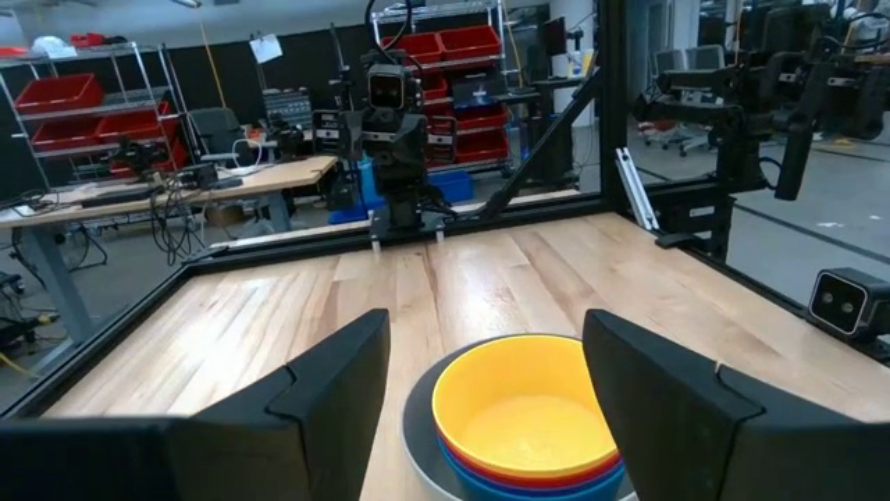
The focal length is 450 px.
TCP correction for the yellow bowl located at (x=518, y=412):
right by 35 millimetres, down by 144 millimetres
fingertips to the red bowl located at (x=594, y=471) along approach axis:
72 millimetres
approach-axis distance from the jaw tips to the yellow bowl located at (x=518, y=412):
148 millimetres
end effector lateral offset to the red bowl located at (x=594, y=471):
right by 60 millimetres
Vertical fingertip aim correction toward the red bowl located at (x=594, y=471) (wrist cam):
down
